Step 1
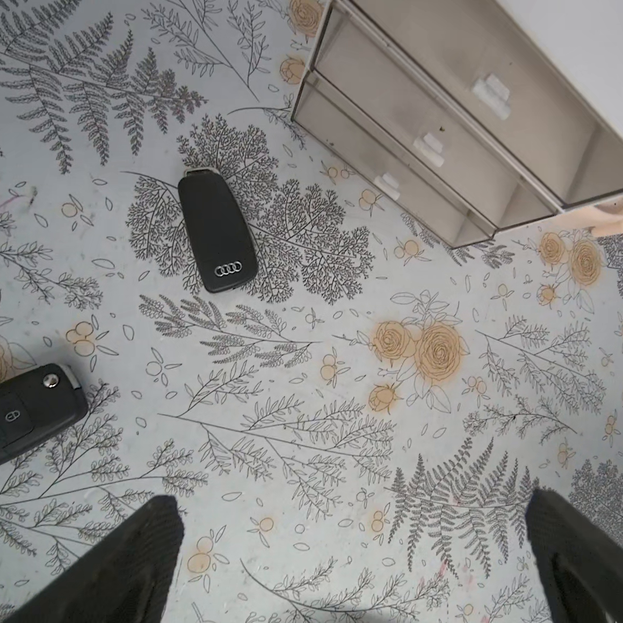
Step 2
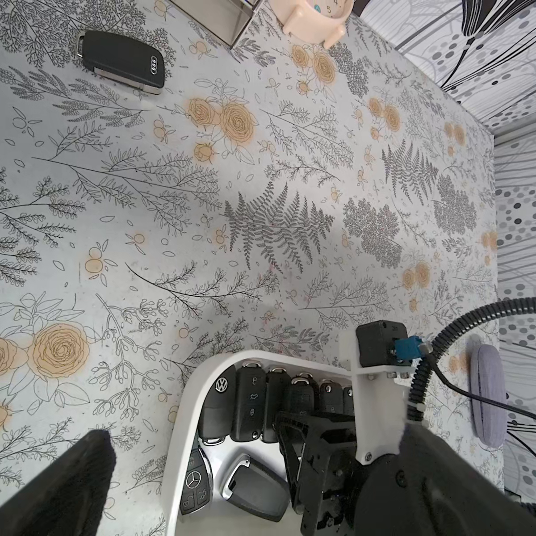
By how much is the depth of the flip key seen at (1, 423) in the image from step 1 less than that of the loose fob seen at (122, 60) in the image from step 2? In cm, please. 7.8 cm
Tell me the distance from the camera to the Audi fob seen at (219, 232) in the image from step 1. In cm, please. 20.9 cm
